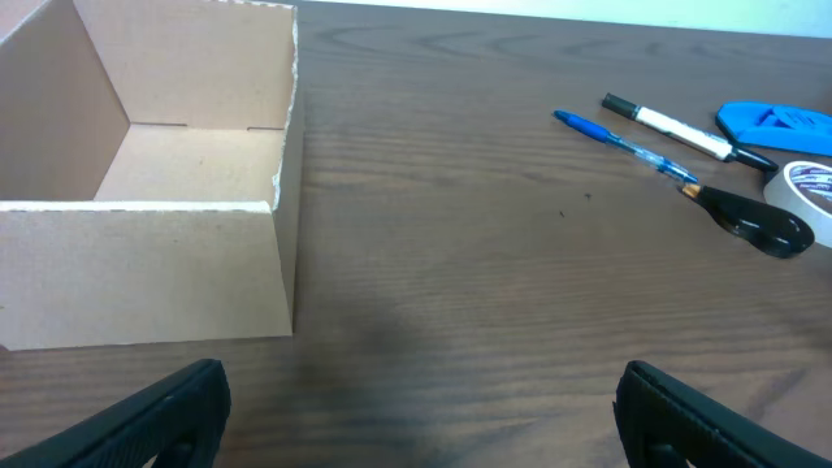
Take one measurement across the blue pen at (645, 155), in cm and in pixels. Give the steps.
Real size ≈ 14.3 cm
Opposite edges: (556, 111), (697, 182)
Size in pixels = sqrt((697 - 556)^2 + (182 - 111)^2) = 158 px
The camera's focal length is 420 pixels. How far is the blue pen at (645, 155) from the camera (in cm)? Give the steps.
Depth = focal length * real size / size in pixels = 420 * 14.3 / 158 = 38.0 cm
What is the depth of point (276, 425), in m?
0.20
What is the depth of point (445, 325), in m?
0.25
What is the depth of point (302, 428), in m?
0.20
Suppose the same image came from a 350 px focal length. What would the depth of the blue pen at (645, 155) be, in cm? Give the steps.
Depth = focal length * real size / size in pixels = 350 * 14.3 / 158 = 31.7 cm
